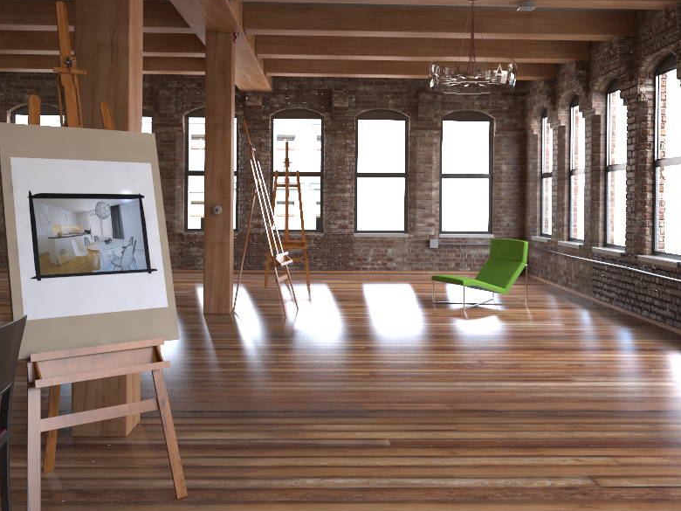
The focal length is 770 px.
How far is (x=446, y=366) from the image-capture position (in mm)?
5960

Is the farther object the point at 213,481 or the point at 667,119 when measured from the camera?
the point at 667,119

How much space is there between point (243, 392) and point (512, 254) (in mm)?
5231

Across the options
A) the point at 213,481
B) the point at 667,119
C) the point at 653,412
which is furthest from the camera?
the point at 667,119

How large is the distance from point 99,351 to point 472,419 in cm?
228

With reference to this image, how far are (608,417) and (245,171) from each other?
954cm

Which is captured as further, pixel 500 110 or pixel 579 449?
pixel 500 110

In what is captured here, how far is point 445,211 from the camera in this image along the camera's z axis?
13.5 metres

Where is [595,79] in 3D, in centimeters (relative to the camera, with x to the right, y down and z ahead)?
(324, -223, 967)

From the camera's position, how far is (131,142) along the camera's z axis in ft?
11.4

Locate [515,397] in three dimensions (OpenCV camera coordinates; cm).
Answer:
(113, 91, 503)

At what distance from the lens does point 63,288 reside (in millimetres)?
3162

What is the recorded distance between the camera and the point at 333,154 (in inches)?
522

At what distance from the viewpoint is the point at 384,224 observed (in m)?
13.5

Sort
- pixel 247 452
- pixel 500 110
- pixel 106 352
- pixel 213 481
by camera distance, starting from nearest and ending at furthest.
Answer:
pixel 106 352, pixel 213 481, pixel 247 452, pixel 500 110

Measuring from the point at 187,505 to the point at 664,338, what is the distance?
5399 millimetres

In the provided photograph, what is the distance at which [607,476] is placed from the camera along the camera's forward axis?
11.9ft

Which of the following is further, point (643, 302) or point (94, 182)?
point (643, 302)

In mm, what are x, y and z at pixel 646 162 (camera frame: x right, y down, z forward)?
(3374, -1029, 8416)

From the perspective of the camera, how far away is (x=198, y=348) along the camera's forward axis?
6.59 metres

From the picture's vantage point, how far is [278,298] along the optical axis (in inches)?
391

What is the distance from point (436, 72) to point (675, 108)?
9.37 feet

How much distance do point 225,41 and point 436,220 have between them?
6131 mm
